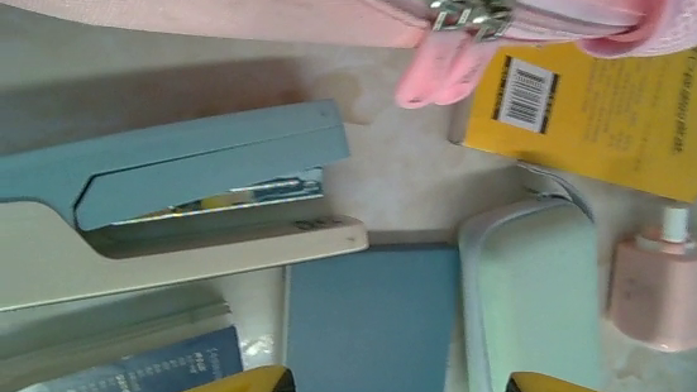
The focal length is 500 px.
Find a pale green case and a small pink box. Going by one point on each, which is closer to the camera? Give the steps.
Pale green case: at (533, 323), depth ~ 25.8 cm
Small pink box: at (677, 292), depth ~ 30.3 cm
Depths: 25.8 < 30.3
Closer to the camera: pale green case
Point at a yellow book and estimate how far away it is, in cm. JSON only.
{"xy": [595, 94], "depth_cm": 29.1}
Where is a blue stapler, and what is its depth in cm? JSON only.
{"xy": [176, 197], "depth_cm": 18.1}
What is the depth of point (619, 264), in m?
0.339
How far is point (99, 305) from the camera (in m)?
0.206
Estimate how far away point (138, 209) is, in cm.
17.6
